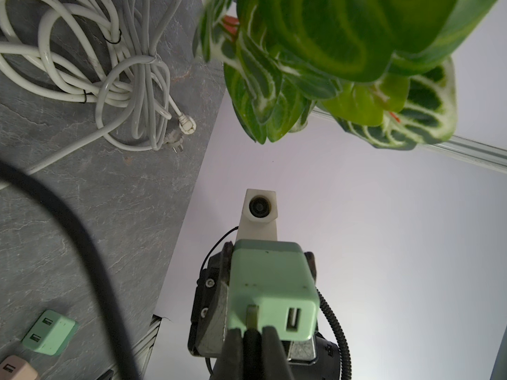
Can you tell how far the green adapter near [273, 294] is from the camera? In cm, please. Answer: Roughly 9.7 centimetres from the viewpoint.
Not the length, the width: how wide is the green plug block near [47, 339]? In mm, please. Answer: Somewhere near 47 millimetres.
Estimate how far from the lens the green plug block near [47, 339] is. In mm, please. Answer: 279 millimetres or so.
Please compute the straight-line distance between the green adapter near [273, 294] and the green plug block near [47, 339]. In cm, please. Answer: That's roughly 32.8 centimetres.
